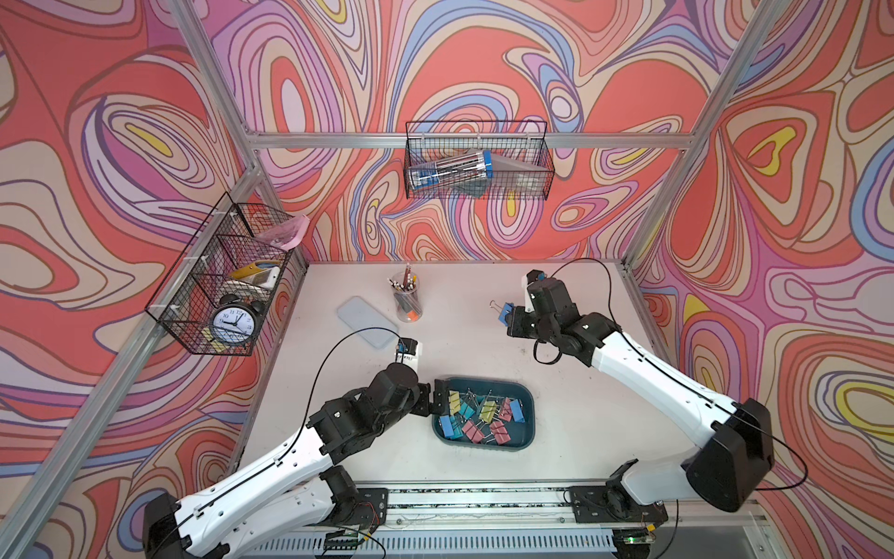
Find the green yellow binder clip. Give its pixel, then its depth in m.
(488, 409), 0.872 m
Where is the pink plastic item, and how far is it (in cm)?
(287, 235), 78.6 cm
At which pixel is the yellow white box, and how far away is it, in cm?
(266, 274), 75.4 cm
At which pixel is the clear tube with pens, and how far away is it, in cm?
(471, 167), 79.7 cm
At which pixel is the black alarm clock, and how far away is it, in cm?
(234, 323), 68.8 cm
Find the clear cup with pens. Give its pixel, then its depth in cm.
(404, 287), 94.5 cm
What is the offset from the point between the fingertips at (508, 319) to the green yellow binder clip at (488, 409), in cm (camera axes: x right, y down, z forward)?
-4.2, 23.3, 4.9
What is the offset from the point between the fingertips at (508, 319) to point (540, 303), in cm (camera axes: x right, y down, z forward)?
2.5, -4.2, -20.1
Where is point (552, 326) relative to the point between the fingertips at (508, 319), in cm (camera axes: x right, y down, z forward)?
3.9, -0.3, -22.6
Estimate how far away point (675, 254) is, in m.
1.018
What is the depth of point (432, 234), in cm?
117.6
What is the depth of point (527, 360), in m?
0.981
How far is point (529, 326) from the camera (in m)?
0.694
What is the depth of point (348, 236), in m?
1.182
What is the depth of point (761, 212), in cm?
73.1
